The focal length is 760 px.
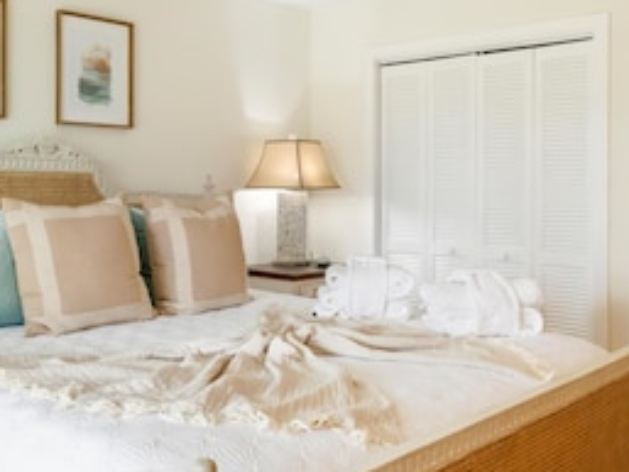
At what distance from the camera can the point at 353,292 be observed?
2819 mm

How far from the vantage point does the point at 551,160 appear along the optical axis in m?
3.94

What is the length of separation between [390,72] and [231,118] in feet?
3.17

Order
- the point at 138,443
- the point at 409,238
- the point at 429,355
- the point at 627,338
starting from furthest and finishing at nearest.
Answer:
the point at 409,238 → the point at 627,338 → the point at 429,355 → the point at 138,443

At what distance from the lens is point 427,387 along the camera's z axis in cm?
198

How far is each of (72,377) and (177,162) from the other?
7.09 feet

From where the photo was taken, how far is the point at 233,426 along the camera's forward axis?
1.58 meters

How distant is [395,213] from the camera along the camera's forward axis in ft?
14.8

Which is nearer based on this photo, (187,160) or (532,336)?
(532,336)

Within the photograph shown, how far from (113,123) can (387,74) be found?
170cm

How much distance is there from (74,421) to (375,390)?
0.71 m

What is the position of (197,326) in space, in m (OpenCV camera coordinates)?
(-0.43, 0.32, 2.71)

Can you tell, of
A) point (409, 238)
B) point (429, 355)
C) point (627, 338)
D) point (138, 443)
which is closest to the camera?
point (138, 443)

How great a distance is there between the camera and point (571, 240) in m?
3.90

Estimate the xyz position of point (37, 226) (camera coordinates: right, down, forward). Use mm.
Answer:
(-970, -34, 2569)

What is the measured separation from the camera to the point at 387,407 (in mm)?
1792

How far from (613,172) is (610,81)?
1.37ft

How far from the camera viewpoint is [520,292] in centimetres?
270

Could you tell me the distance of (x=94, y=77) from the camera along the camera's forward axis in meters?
3.47

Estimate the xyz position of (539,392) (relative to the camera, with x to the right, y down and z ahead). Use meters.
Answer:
(0.52, 0.37, 1.96)

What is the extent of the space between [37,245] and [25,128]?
0.90 meters

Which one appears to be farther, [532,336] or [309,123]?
[309,123]
